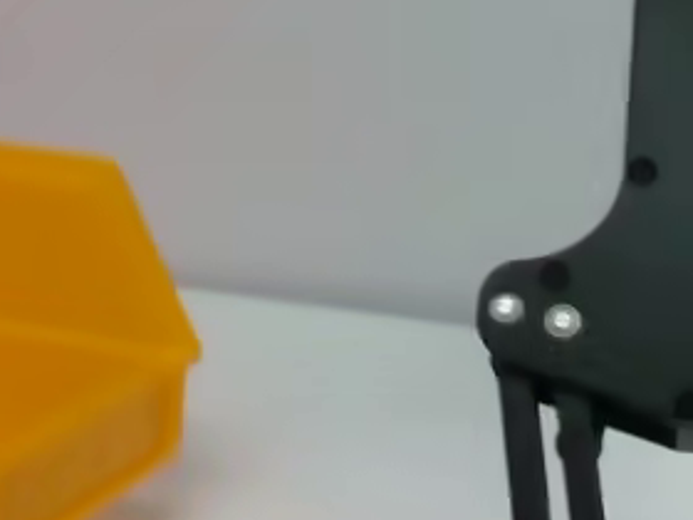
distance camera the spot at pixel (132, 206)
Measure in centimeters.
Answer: About 51.0 cm
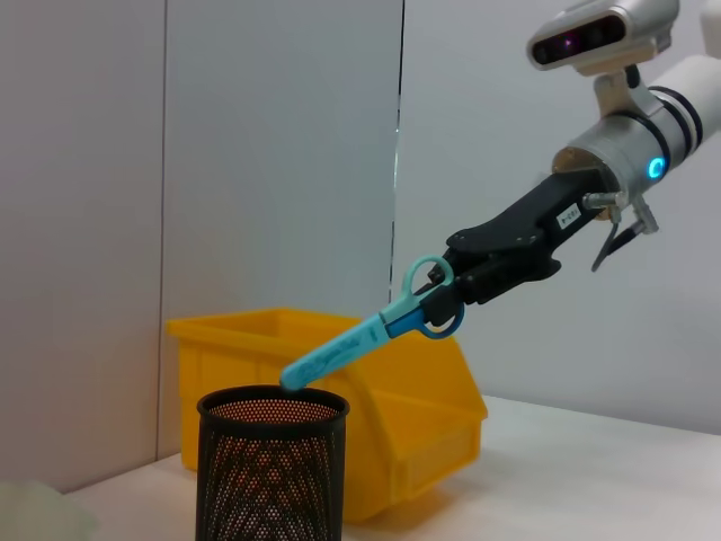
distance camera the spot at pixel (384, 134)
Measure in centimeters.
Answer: About 87.4 cm
